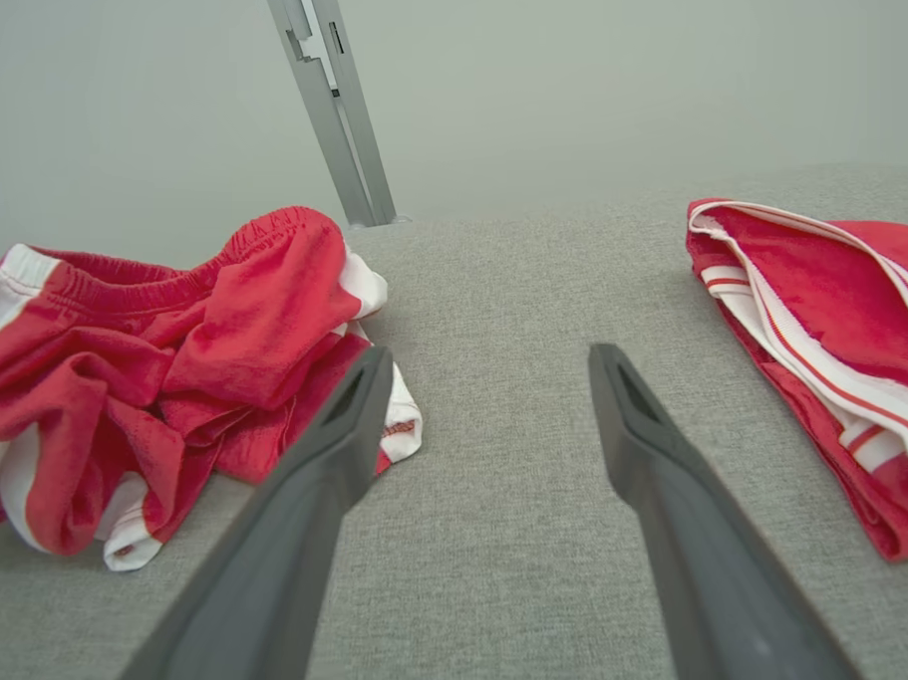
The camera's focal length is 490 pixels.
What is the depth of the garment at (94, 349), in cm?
19.6
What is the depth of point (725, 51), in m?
0.607
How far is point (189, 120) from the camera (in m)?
0.673
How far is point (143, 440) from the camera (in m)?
0.189
